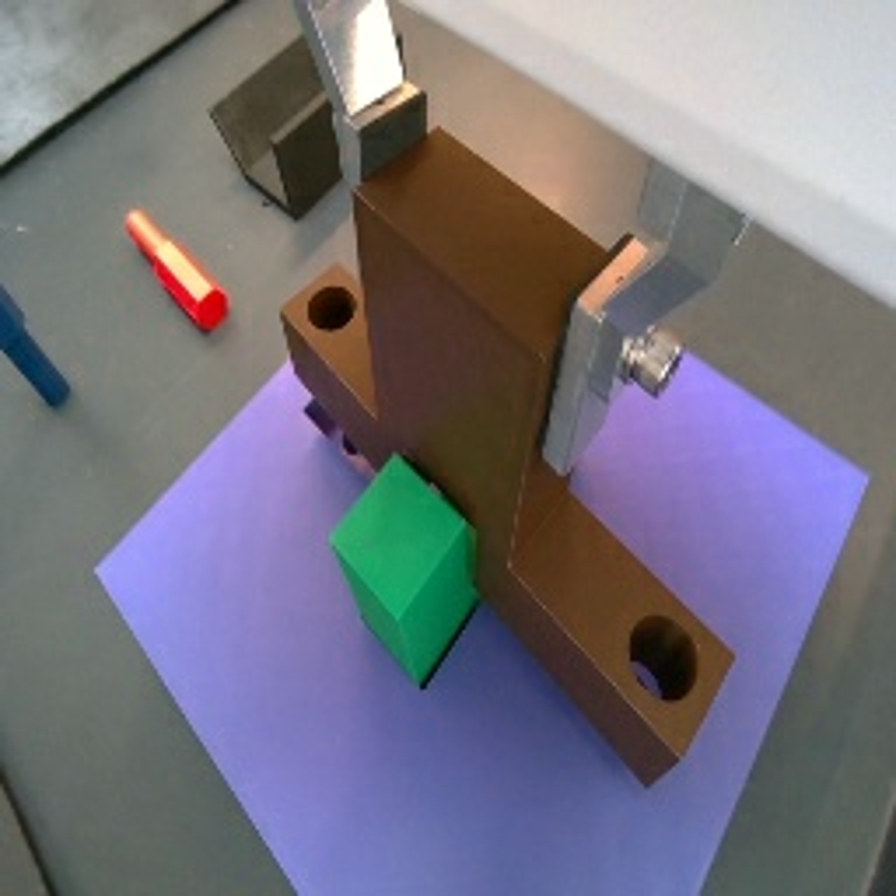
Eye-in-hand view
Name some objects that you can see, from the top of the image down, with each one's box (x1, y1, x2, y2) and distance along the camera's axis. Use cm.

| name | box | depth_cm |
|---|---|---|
| red marker | [126, 210, 228, 332] | 33.9 |
| purple paper sheet | [98, 357, 864, 896] | 18.9 |
| green block | [332, 455, 476, 682] | 16.4 |

